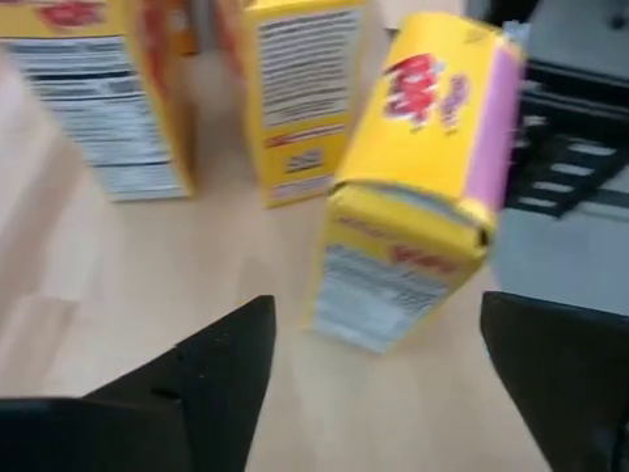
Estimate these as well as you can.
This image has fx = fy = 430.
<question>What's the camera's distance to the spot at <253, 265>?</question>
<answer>Roughly 22.4 centimeters.</answer>
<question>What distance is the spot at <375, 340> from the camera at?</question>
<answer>Depth: 19.2 centimeters.</answer>
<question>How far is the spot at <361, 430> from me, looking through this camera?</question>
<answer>Its depth is about 19.4 centimeters.</answer>
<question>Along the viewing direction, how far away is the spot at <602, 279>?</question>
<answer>119.3 centimeters or so.</answer>
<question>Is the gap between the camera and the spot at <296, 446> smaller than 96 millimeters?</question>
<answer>nope</answer>
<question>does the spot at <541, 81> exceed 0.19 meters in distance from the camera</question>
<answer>yep</answer>
